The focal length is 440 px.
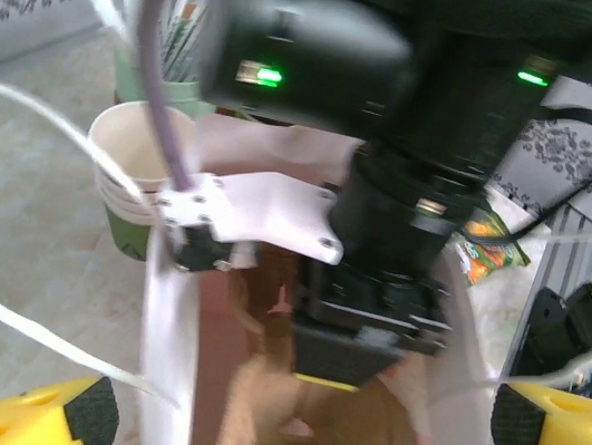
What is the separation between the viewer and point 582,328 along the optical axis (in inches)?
17.63

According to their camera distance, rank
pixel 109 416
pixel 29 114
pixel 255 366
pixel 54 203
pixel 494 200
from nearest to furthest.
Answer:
pixel 109 416 → pixel 255 366 → pixel 54 203 → pixel 29 114 → pixel 494 200

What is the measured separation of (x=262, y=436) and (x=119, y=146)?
26.8 cm

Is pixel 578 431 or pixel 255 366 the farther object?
pixel 255 366

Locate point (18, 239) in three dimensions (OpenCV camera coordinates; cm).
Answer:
(-27.8, 1.7, 43.9)

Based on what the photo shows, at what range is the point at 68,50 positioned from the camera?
611 mm

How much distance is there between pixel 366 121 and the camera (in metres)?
0.142

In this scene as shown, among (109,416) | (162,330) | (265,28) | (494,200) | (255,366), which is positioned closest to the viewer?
(109,416)

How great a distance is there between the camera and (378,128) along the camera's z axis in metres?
0.147

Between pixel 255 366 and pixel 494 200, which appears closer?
pixel 255 366

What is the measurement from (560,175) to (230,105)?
746mm

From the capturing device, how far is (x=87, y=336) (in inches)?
15.93

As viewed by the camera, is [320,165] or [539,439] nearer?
[539,439]

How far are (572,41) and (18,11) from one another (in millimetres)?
657

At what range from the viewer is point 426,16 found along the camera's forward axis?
0.122 meters

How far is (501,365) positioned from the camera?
51.4 cm

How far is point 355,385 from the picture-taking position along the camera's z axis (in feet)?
0.735

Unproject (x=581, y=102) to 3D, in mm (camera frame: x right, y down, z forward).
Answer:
(421, -178, 643)

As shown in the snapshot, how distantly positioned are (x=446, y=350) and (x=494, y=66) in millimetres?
126

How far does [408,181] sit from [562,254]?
2.043ft

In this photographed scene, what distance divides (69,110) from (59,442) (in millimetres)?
562

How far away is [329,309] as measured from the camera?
171 mm

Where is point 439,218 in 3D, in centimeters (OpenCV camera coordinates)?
(5.7, -0.2, 17.2)
